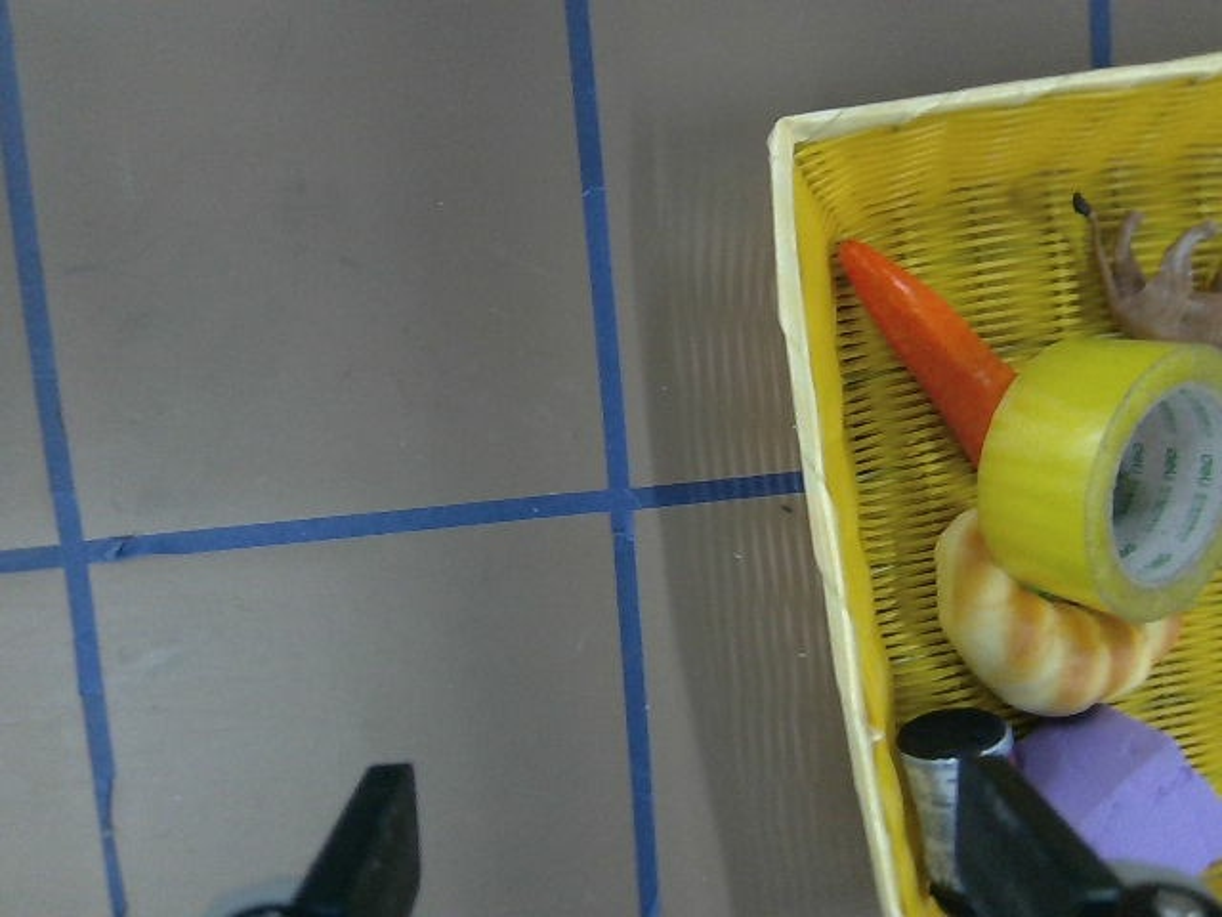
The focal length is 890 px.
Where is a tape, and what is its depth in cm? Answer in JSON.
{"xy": [1100, 495], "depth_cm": 32.3}
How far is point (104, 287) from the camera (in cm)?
37.4
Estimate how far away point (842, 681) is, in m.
0.342
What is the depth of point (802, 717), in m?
0.420
